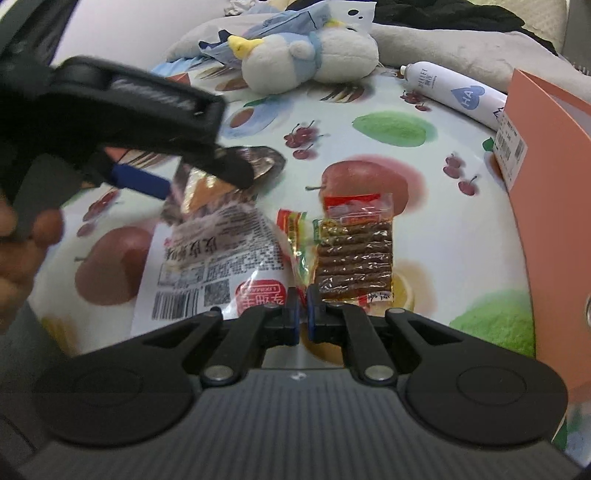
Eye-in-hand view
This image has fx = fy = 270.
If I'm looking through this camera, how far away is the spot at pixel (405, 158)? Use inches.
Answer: 10.7 inches
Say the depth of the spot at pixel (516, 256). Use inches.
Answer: 7.1 inches
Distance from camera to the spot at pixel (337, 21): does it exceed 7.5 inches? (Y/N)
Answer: Y
